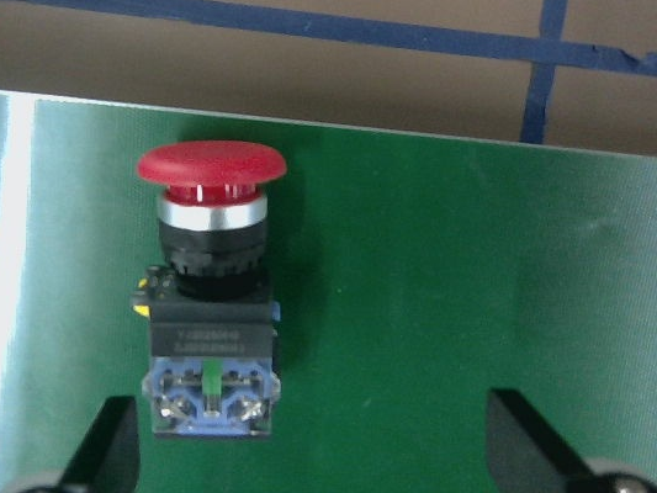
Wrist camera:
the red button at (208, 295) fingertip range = 4 centimeters
